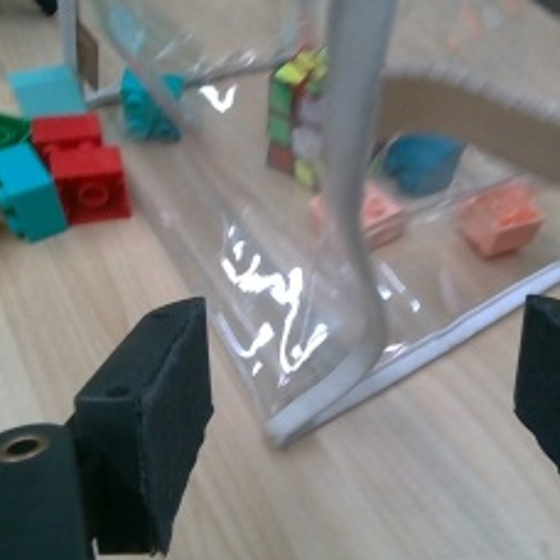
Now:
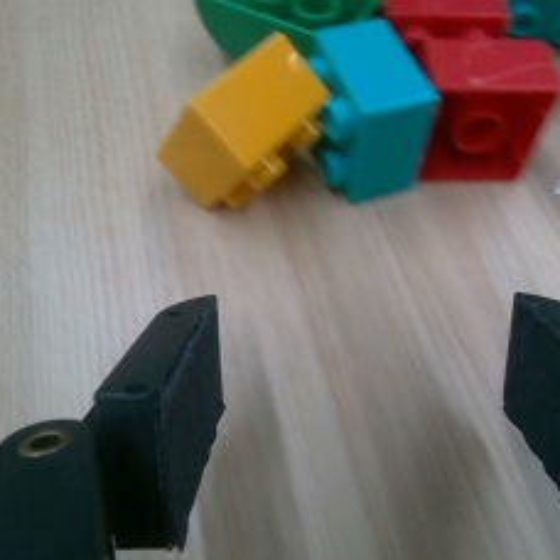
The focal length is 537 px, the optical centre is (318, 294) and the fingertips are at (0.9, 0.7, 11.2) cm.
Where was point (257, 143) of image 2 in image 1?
out of view
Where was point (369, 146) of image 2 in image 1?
[24, 211]
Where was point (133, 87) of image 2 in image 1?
out of view
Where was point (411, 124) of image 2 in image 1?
[44, 197]
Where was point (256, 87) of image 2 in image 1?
out of view
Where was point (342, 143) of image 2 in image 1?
[10, 211]
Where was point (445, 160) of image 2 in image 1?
[82, 211]
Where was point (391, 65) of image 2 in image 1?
[29, 168]
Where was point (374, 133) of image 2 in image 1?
[23, 205]
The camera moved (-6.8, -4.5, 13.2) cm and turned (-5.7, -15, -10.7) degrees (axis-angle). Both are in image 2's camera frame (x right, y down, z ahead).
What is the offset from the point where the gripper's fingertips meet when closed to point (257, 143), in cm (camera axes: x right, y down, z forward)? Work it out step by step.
Match in image 1: out of view, so can't triangulate
Estimated depth: about 11.8 cm
Right of the camera = (x - centre x) * depth / focal length = (257 - 318) * 11.8 / 537 = -1.3 cm
Down from the camera = (y - centre y) * depth / focal length = (143 - 294) * 11.8 / 537 = -3.3 cm
From the fingertips = (right, down, depth) - fingertips = (-1.3, -3.3, 11.8) - (0.9, 0.7, 11.2) = (-2.2, -4.0, 0.6) cm
If I closed now, would that point be between the fingertips? no
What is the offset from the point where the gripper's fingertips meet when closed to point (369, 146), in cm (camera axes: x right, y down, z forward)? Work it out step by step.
Match in image 1: (24, 211)
Lens distortion: small
Without the rotation = (24, 211) rotated by (5.7, 15, 10.7) degrees = (205, 129)
Disparity in x = 205 - 369 = -164 px
Pixels from centre = 205 - 318 = -113 px
Depth = (focal length * move right - pixels from centre * move ahead) / disparity = (537 * (-6.8) - (-113) * 13.2) / (-164) = (-3651.6 - (-1491.6)) / (-164) = -2160 / (-164) = 13.2 cm
Right of the camera = (x - centre x) * depth / focal length = (369 - 318) * 13.2 / 537 = 1.3 cm
Down from the camera = (y - centre y) * depth / focal length = (146 - 294) * 13.2 / 537 = -3.6 cm
From the fingertips = (right, down, depth) - fingertips = (1.3, -3.6, 13.2) - (0.9, 0.7, 11.2) = (0.4, -4.3, 2.0) cm
If I closed now, would that point be between the fingertips? no
